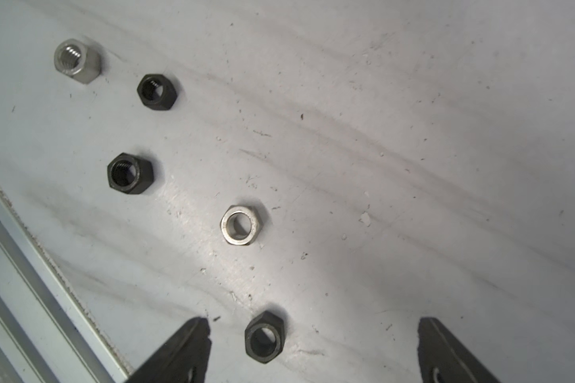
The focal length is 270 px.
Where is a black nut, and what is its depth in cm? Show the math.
Pixel: (265, 336)
Edge pixels: (247, 327), (283, 347)
Apparent span = √((283 − 247)² + (347 − 327)²) = 41 px
True span ≈ 2.5 cm
Distance = focal length × true span / apparent span = 270 × 2.5 / 41 = 16.5 cm
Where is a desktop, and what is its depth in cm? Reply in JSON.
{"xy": [437, 149], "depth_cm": 18.0}
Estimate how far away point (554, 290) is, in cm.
16.9
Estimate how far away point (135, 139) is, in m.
0.188
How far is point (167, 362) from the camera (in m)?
0.071
